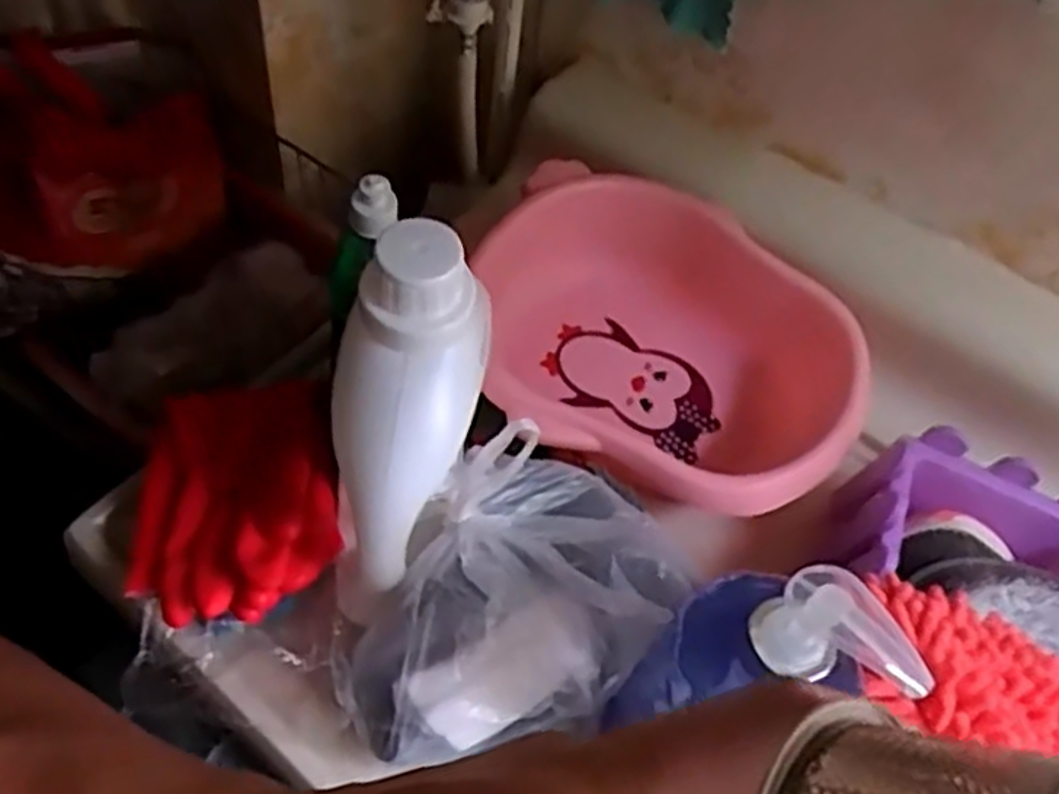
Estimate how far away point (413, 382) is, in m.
0.463
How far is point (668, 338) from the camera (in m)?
0.619
